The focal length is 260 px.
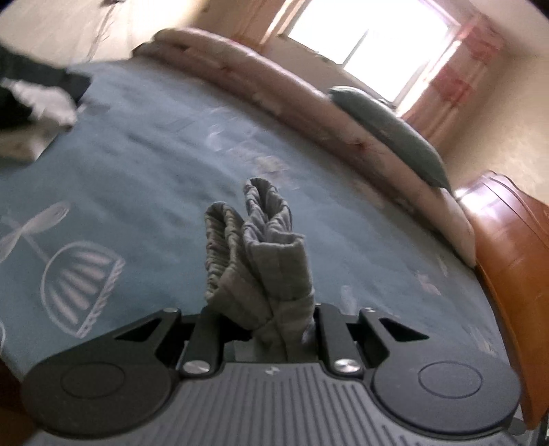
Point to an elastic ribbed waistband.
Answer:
(215, 243)

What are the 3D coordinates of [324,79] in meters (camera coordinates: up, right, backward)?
(1.407, 0.484, -2.037)

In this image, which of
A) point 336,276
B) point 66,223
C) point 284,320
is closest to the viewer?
point 284,320

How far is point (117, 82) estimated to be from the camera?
0.512m

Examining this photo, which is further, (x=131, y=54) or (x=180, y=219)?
(x=131, y=54)

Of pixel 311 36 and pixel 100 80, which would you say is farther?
pixel 311 36

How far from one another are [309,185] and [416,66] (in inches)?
93.88

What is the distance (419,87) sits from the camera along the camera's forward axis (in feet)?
6.067

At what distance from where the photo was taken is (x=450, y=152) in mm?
2012

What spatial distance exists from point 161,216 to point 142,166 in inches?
4.22

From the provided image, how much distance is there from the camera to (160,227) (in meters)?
0.295

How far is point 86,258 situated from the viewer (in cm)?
21.5

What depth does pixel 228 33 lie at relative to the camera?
1.835 meters

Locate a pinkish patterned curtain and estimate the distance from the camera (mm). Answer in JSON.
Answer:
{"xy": [463, 69], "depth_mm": 1524}

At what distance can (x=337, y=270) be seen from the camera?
16.71 inches

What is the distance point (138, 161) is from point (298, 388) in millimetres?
398

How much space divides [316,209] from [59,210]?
0.471 m

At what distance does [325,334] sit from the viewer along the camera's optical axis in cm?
7.6

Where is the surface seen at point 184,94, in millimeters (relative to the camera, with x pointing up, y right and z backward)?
(407, -258, -649)
